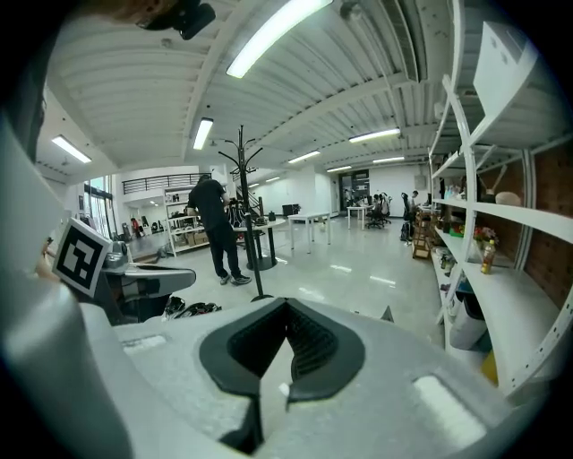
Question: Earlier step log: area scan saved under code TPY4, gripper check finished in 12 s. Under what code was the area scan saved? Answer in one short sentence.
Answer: The area scan was saved under code TPY4.

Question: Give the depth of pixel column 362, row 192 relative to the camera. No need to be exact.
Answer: ~5.3 meters

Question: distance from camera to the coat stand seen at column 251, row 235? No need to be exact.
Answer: ~1.2 meters

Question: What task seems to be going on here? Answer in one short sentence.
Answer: The gripper is empty and facing a large room, so no clear task can be made out yet.

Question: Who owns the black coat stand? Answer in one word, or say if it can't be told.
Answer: Unknown

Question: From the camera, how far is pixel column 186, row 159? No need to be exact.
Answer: ~3.1 meters

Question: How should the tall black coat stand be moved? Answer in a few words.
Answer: Hold the pole and keep it upright.

